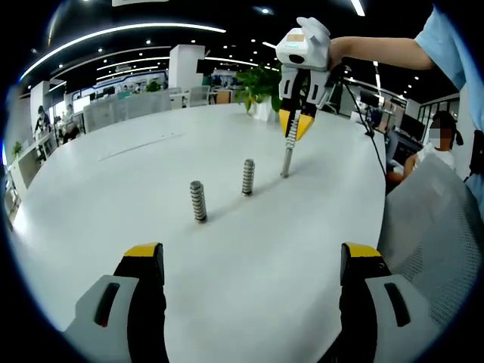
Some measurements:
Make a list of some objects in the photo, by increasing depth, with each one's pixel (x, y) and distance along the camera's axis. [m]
1. green potted plant: [259, 91], 0.611 m
2. gray mesh chair: [136, 105], 0.803 m
3. gray mesh chair: [162, 103], 0.918 m
4. green potted plant: [153, 86], 2.370 m
5. gray mesh chair: [199, 95], 2.801 m
6. gray mesh chair: [174, 90], 3.049 m
7. white square pillar: [184, 58], 3.728 m

